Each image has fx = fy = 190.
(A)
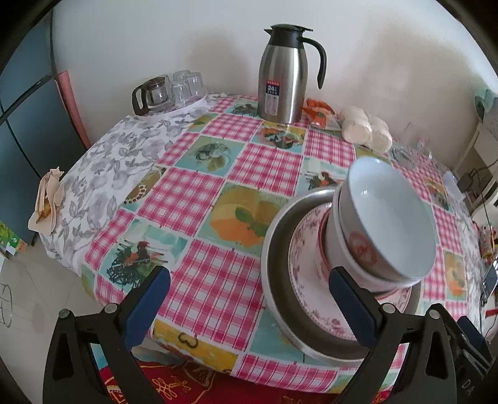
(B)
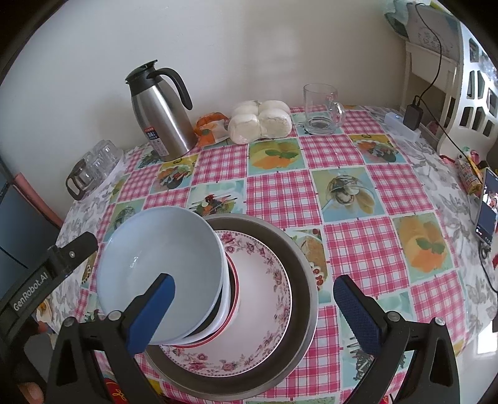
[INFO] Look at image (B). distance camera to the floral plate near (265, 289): 21.2cm
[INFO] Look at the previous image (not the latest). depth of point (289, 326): 15.2cm
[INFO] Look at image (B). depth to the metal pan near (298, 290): 18.4cm
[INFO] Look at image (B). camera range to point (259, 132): 40.7cm
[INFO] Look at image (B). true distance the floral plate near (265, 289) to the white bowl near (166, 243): 12.2cm
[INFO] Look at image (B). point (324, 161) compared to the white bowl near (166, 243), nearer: the white bowl near (166, 243)
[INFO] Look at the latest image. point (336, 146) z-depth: 37.1cm
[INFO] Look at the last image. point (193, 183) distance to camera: 39.3cm
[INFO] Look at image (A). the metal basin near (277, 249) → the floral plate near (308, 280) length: 5.2cm
